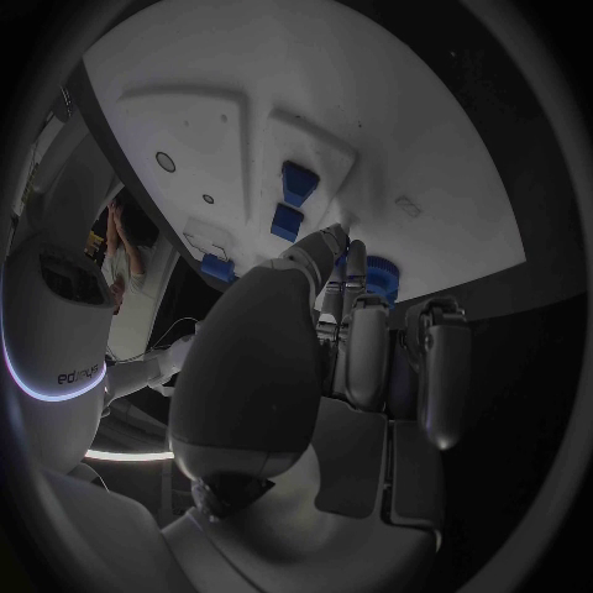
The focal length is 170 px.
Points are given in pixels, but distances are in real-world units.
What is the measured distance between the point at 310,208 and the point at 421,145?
3.31 inches

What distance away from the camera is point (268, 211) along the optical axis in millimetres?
141

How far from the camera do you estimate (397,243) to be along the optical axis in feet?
0.44

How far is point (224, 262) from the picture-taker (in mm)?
296

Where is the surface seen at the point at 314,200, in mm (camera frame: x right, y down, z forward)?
(11, -56, 115)

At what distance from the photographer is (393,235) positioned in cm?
12.8

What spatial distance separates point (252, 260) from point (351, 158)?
0.22 m

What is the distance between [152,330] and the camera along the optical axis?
1.24 meters

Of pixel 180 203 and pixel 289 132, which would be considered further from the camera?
pixel 180 203

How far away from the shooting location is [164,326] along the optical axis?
129.5cm

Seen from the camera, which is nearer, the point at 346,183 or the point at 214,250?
the point at 346,183

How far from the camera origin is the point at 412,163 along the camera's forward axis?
0.07 metres

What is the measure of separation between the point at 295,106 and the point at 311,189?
41 millimetres

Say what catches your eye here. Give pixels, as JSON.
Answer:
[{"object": "board", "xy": [371, 100]}]

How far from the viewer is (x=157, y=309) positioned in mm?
1270

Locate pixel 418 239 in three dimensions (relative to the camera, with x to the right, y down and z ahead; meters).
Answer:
(0.100, -0.040, 0.120)

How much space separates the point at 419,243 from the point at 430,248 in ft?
0.04

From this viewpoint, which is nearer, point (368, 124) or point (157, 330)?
point (368, 124)
